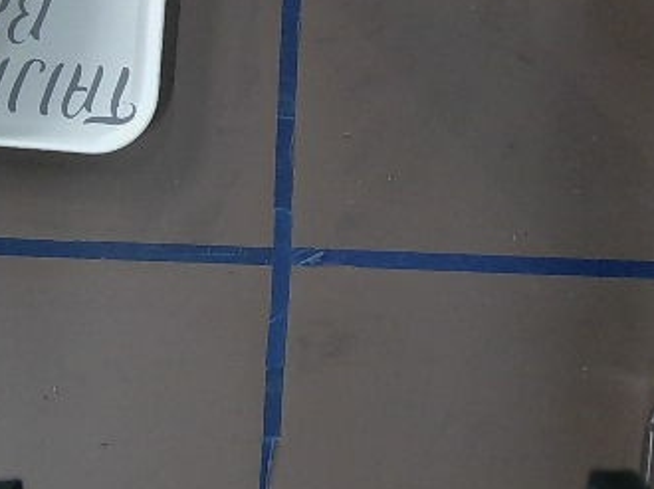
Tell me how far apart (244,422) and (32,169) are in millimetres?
182

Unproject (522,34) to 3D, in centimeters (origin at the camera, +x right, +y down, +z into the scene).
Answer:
(10.6, -11.5, 50.3)

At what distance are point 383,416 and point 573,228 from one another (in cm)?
14.9

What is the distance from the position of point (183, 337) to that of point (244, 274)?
0.049 metres

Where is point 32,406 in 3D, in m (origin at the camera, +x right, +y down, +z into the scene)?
(-0.162, 0.089, 0.501)

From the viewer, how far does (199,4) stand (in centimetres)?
48.0

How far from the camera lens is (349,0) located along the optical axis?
0.489 m

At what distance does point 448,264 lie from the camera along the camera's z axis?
51.9 centimetres

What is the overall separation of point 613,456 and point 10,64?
40.0 cm

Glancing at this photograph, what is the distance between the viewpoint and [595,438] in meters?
0.544

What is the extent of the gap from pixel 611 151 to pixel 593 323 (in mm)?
97

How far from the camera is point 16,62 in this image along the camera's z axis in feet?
1.553

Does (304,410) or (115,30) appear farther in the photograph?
(304,410)

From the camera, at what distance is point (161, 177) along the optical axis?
19.37 inches

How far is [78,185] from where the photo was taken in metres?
0.487

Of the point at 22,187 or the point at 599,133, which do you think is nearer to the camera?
the point at 22,187

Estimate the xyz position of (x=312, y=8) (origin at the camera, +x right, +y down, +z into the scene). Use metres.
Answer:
(-0.008, -0.127, 0.488)

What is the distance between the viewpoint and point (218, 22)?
1.584ft

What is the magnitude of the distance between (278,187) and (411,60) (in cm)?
10.0

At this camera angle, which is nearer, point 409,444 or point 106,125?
point 106,125

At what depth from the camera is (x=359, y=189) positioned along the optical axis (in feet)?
1.660
